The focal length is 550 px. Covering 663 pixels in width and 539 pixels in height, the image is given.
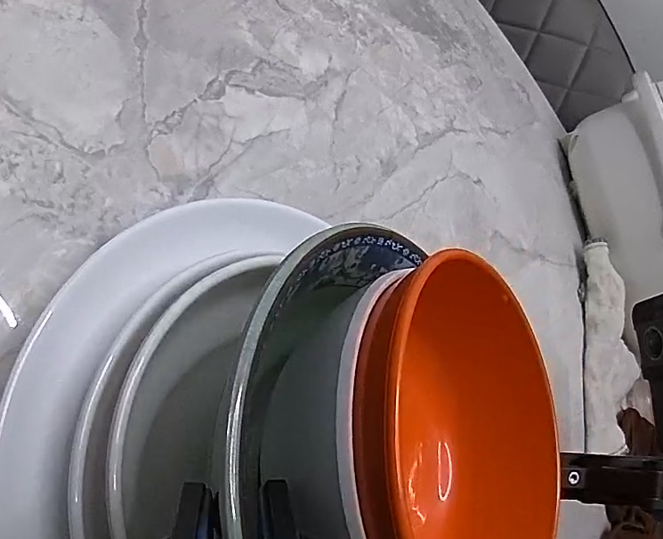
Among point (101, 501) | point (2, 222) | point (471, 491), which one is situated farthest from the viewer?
point (471, 491)

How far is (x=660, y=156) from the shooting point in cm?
52.3

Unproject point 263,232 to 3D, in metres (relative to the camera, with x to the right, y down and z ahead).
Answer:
(-0.025, -0.014, 0.200)

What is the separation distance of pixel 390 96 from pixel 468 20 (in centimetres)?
29.1

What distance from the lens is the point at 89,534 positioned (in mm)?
116

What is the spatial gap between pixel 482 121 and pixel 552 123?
0.284m

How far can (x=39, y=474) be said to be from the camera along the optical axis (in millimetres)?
120

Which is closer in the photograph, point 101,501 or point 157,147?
point 101,501

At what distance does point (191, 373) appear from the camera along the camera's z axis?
0.153 m

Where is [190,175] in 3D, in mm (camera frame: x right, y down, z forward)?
(-56, -39, 214)

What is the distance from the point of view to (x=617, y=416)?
58.6 cm

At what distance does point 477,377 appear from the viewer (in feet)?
0.589

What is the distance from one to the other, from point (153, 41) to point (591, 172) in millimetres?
544

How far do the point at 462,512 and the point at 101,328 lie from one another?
134 mm

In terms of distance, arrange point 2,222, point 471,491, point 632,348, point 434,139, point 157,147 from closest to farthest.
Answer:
point 2,222 → point 471,491 → point 157,147 → point 434,139 → point 632,348

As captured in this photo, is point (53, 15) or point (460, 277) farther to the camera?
point (53, 15)

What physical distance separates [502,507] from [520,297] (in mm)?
278

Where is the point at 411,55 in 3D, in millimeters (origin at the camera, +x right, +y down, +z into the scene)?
(67, -169, 407)

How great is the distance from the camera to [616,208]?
1.896 ft

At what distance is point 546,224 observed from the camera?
533 mm

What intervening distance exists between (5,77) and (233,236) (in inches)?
4.08

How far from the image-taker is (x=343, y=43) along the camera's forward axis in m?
0.336

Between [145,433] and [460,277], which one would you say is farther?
[460,277]
